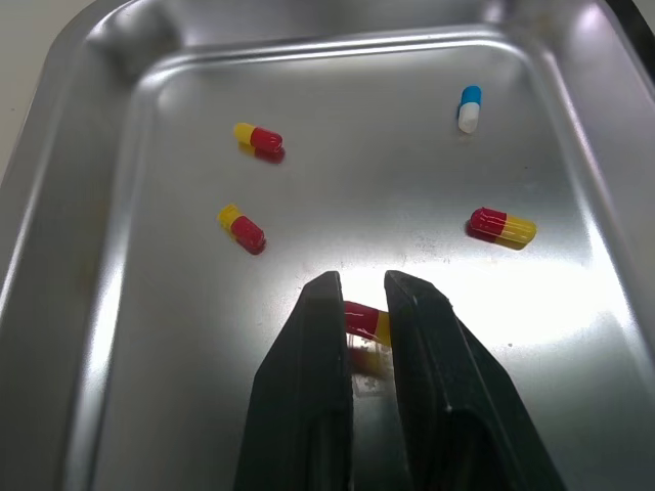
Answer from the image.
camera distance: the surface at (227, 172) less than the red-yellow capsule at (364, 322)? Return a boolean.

false

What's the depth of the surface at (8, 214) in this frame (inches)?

roughly 4.4in

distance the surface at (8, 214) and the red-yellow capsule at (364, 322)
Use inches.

roughly 4.1in

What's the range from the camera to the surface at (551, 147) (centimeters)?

roughly 14.2cm

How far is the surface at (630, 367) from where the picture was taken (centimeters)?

roughly 10.8cm

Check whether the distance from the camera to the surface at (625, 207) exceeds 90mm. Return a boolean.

true

